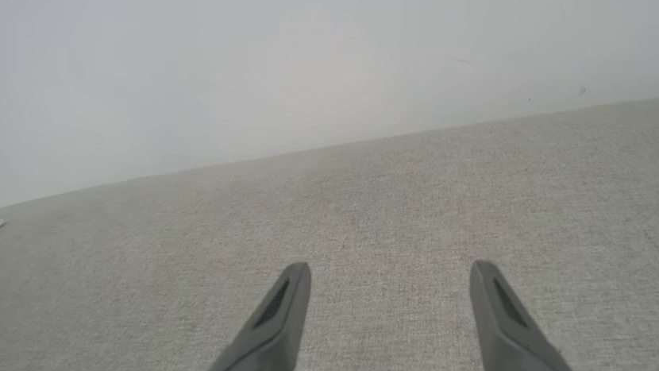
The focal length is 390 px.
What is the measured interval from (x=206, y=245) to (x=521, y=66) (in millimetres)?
403

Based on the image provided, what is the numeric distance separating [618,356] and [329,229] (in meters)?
0.17

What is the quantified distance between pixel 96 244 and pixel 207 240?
11.5 cm

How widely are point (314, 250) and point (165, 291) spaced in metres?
0.10

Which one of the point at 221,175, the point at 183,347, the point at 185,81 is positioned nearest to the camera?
the point at 183,347

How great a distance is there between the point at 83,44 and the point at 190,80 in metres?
0.14

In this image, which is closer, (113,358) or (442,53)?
(113,358)

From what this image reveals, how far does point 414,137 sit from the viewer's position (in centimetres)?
34.5

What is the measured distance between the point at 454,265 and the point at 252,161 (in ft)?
0.84

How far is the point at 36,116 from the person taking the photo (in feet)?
1.97

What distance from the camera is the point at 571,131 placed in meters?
0.28

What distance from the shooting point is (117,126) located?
1.932 feet

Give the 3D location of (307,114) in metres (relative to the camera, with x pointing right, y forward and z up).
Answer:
(-0.028, 0.533, 0.094)

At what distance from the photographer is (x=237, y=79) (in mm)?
524

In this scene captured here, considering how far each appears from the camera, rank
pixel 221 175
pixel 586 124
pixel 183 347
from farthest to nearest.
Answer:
pixel 221 175
pixel 586 124
pixel 183 347

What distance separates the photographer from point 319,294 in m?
0.21

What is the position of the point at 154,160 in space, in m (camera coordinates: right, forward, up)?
(-0.255, 0.610, 0.035)

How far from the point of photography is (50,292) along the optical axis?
0.978 feet

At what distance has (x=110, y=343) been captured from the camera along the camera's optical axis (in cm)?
23.0

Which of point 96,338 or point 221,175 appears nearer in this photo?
point 96,338

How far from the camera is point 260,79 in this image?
52.0 cm

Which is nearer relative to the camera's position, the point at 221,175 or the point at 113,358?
the point at 113,358

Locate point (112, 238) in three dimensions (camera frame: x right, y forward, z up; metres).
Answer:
(-0.178, 0.343, -0.045)
